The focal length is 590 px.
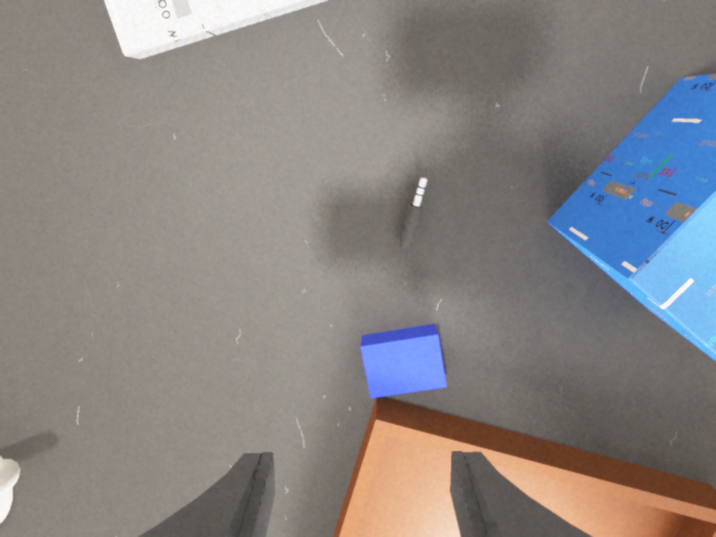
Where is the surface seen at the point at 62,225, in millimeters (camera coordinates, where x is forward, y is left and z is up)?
(296, 149, 22)

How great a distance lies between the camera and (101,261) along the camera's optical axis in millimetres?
300

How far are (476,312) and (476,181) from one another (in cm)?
6.6

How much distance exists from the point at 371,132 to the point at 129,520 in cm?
26.0

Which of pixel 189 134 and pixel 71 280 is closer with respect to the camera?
pixel 189 134

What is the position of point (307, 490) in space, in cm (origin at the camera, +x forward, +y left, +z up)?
(33.0, 2.9, -12.5)

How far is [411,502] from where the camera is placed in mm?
326

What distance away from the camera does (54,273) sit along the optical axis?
0.303 meters

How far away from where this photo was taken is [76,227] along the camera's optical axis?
0.972 feet

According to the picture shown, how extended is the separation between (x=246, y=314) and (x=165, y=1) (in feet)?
0.491

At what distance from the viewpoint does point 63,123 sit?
28.3cm

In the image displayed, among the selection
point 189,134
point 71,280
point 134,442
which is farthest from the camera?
point 134,442

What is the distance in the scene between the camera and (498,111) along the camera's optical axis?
272 millimetres

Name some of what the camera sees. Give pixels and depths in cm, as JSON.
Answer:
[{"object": "block", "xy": [403, 360], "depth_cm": 29.1}]

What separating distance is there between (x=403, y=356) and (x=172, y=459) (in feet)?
0.479

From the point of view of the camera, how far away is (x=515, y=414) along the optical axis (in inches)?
12.30

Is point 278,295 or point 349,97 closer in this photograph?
point 349,97

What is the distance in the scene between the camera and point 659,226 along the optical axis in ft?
0.637
